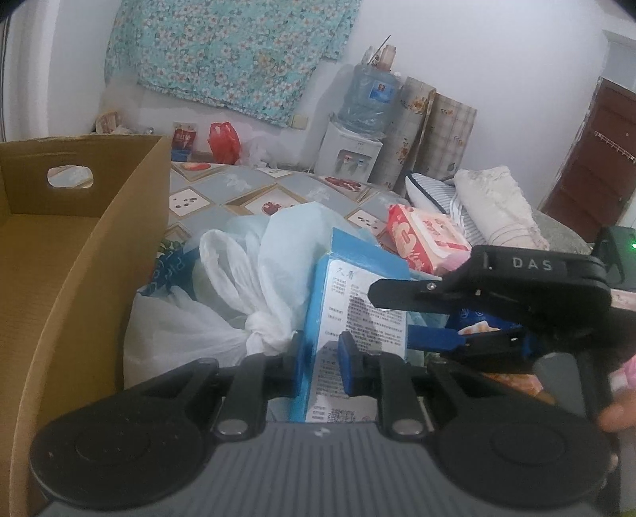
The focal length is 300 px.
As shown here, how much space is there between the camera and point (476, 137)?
1.77m

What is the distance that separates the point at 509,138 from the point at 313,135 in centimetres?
151.3

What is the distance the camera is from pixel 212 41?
1.19 meters

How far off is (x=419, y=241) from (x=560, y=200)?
2.79 m

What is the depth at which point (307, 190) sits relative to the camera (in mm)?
523

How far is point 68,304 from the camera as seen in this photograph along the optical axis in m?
0.10

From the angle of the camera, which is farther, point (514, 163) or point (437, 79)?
point (514, 163)

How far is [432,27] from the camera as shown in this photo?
1248mm

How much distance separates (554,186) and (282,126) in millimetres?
2543

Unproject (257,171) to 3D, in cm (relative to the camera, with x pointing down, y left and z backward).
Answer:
(-18.9, 11.9, -52.7)

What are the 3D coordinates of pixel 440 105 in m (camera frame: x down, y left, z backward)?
(-1.012, -0.723, -1.498)

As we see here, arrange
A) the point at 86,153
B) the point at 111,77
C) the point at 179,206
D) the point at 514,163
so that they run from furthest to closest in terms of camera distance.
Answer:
1. the point at 514,163
2. the point at 111,77
3. the point at 179,206
4. the point at 86,153

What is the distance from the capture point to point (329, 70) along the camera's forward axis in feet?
4.71

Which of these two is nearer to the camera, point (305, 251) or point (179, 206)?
point (305, 251)

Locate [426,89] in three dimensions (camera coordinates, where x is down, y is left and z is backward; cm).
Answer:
(-106.1, -61.1, -141.5)

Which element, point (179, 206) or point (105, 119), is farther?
point (105, 119)

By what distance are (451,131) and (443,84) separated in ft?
1.10

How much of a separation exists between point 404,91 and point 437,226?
145.8 cm

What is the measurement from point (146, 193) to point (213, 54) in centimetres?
159.6

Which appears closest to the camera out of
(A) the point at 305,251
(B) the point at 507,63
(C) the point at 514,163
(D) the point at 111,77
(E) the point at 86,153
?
(A) the point at 305,251

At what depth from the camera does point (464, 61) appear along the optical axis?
1.40 m

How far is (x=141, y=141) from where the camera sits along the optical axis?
263 mm

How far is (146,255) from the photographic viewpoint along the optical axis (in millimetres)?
240
